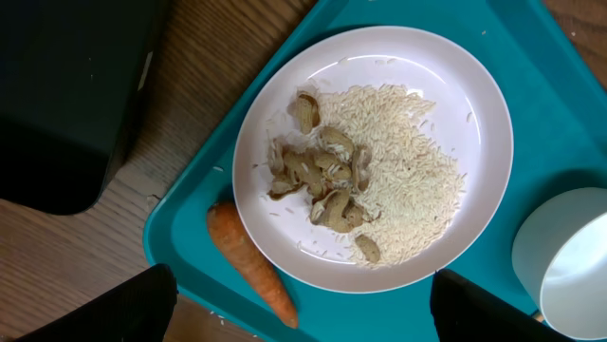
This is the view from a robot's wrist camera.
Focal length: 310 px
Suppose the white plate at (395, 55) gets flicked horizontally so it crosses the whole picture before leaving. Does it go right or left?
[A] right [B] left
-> [B] left
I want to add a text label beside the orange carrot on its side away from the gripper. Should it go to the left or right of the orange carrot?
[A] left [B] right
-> [A] left
